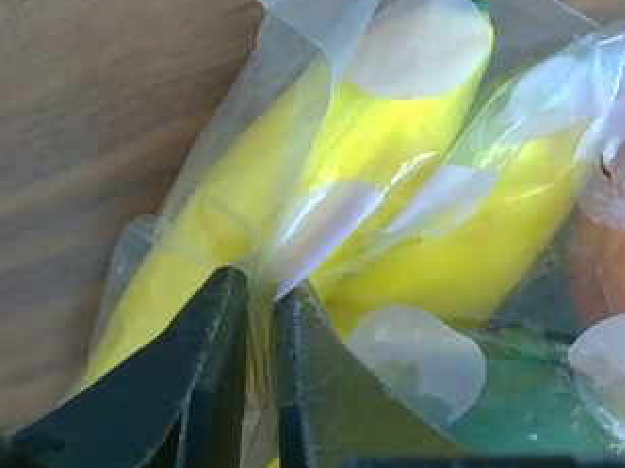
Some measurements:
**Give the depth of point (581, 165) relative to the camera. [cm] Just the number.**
15.0

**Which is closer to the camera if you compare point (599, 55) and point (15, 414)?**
point (599, 55)

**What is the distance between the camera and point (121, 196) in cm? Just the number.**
18.5

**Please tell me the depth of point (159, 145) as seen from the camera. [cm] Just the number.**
18.1

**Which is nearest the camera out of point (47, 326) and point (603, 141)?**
point (603, 141)

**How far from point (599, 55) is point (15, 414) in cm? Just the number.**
16.2

